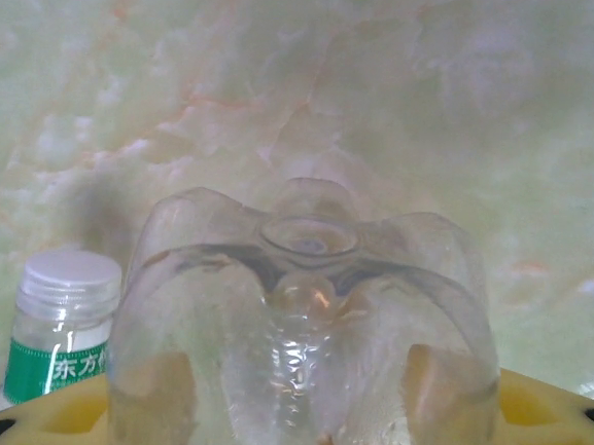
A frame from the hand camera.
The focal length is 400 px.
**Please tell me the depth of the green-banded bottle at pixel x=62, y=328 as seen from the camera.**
6.3 inches

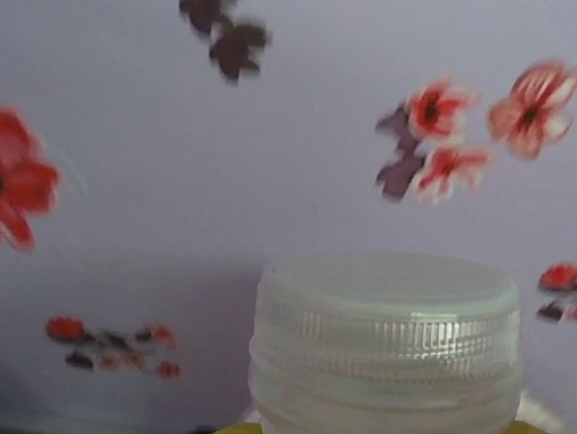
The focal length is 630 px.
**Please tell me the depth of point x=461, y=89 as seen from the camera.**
15.3 inches

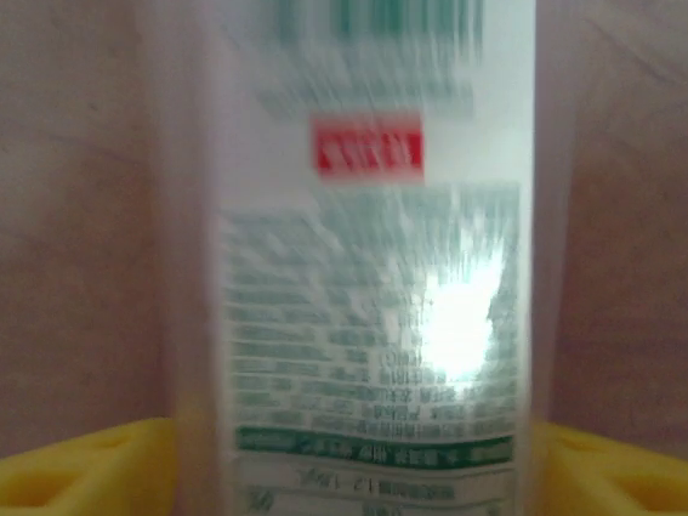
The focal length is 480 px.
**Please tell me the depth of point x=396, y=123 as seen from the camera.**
2.7 inches

